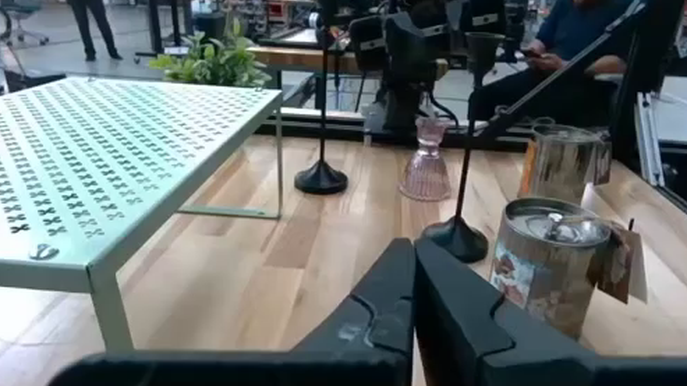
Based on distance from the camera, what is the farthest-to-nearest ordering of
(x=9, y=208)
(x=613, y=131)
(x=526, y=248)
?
(x=613, y=131) → (x=526, y=248) → (x=9, y=208)

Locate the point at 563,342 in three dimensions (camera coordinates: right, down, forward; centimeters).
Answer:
(3.0, 2.0, 5.9)

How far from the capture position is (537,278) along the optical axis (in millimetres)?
301

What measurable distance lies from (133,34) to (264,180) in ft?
11.778

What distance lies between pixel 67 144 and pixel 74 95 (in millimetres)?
143

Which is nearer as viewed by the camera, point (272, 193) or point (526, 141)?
point (272, 193)

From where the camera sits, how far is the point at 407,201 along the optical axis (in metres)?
0.553

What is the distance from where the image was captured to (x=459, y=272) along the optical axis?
0.083 metres

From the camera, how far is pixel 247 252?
0.438m

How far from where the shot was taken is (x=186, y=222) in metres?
0.491

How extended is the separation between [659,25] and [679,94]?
9.688ft

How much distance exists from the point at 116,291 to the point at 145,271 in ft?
0.781

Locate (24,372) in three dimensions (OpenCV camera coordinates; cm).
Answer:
(-20.5, 11.6, 30.4)

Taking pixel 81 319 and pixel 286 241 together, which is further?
pixel 286 241

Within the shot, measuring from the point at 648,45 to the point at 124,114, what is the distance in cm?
74.9

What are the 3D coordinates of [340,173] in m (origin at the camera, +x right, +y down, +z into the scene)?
(-0.003, -0.026, 0.605)

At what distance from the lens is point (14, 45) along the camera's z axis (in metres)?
3.634

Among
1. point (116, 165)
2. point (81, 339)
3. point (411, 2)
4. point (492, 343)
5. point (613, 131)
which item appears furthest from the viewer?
point (613, 131)

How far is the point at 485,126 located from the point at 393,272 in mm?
722

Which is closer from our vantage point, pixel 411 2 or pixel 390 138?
pixel 411 2

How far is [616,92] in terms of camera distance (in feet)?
2.437

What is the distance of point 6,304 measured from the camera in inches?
14.34

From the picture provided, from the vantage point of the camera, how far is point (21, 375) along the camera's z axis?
30.1 centimetres
